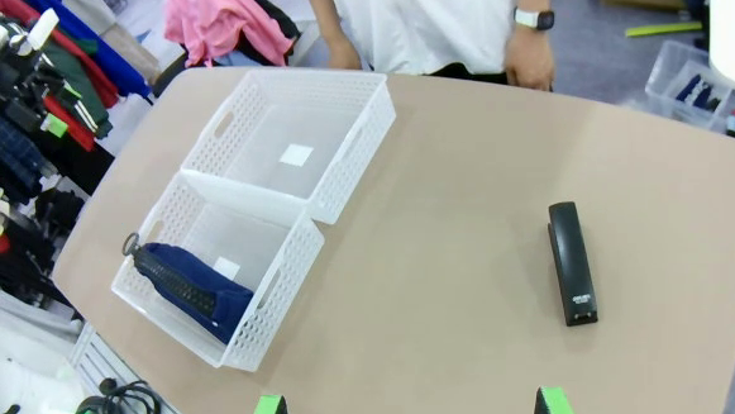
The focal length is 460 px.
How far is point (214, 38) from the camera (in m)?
1.886
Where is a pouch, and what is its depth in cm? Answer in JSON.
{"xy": [194, 290], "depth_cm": 51.0}
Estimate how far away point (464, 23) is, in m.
0.683
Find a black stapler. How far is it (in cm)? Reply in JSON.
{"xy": [572, 265], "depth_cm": 42.0}
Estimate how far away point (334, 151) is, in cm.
65.0
